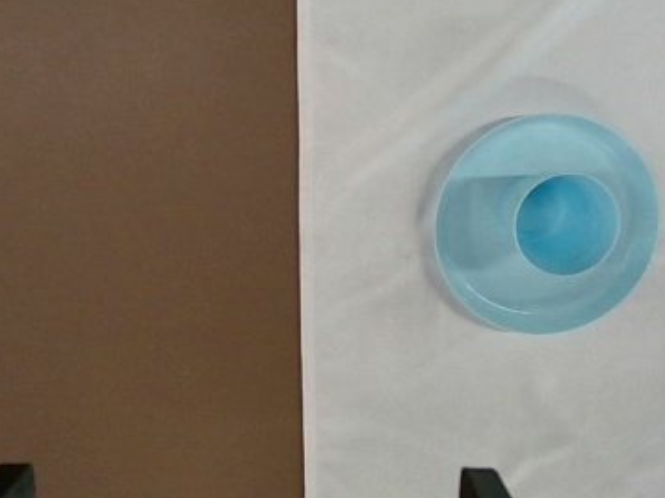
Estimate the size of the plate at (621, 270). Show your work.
Physical span ~ 18.7 cm
Edges: (433, 223), (658, 223)
Span in the image = 658 - 433 = 225 px
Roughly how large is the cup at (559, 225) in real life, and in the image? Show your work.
Physical span ~ 7.8 cm
Edges: (517, 225), (617, 225)
Span in the image = 617 - 517 = 100 px
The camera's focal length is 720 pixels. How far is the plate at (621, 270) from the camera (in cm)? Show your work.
Distance = focal length * physical span / span in the image = 720 * 18.7 / 225 = 59.8 cm
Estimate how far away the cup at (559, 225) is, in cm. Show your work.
Distance = focal length * physical span / span in the image = 720 * 7.8 / 100 = 56.2 cm
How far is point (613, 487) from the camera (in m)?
0.652
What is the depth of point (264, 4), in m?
0.573
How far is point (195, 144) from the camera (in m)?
0.596
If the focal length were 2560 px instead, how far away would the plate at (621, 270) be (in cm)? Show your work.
Distance = focal length * physical span / span in the image = 2560 * 18.7 / 225 = 212.8 cm
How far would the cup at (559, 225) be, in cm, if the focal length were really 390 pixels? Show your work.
Distance = focal length * physical span / span in the image = 390 * 7.8 / 100 = 30.4 cm
